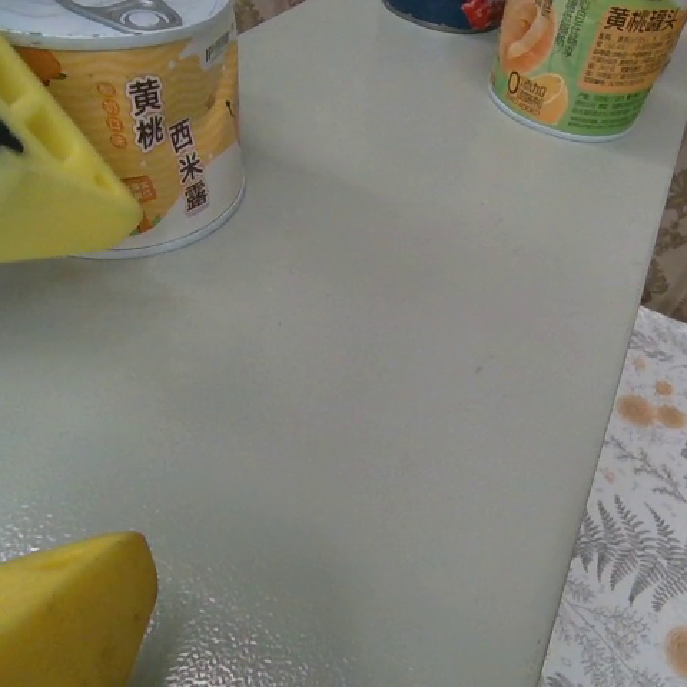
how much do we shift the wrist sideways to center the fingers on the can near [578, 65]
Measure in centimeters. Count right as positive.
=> +6.3
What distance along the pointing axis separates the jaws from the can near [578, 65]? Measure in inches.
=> 7.1
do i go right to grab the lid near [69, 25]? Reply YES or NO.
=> NO
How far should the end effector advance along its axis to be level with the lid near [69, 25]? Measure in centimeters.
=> 6.9
